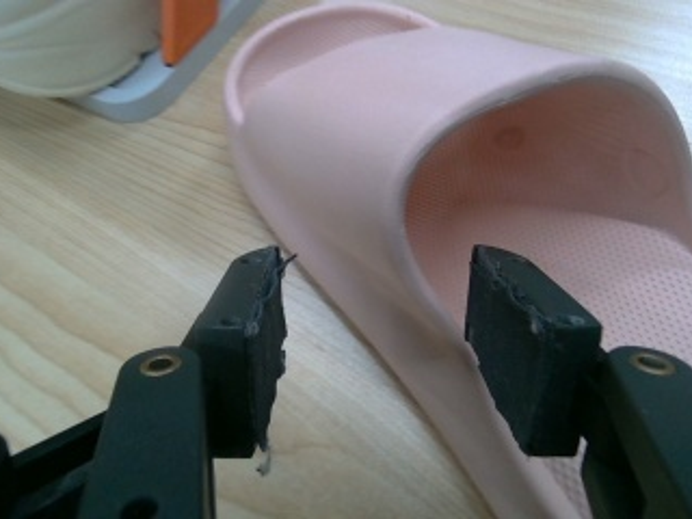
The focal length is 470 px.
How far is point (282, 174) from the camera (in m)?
0.150
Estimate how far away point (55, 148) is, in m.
0.229
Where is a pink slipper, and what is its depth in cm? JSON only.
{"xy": [433, 139], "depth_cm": 9.1}
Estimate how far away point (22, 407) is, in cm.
16.7
